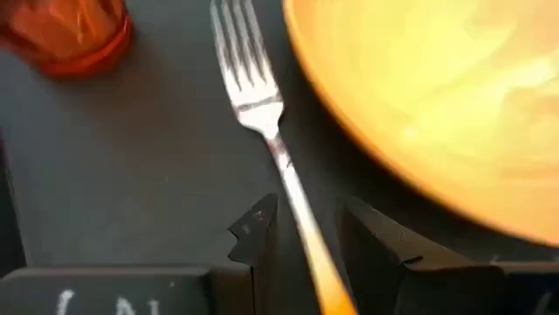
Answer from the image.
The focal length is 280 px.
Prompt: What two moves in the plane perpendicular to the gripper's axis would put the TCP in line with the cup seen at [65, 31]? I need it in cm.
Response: left: 11.7, up: 6.8

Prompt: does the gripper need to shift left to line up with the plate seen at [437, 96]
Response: Nope.

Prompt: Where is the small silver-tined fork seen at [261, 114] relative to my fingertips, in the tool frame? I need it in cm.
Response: left: 2.1, up: 2.6, forward: 5.7

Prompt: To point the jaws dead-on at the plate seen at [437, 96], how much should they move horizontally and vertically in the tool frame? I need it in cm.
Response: right: 7.9, up: 3.5

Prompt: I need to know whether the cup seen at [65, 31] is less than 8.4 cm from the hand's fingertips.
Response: Nope.

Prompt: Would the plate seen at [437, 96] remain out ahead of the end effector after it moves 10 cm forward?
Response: Nope.

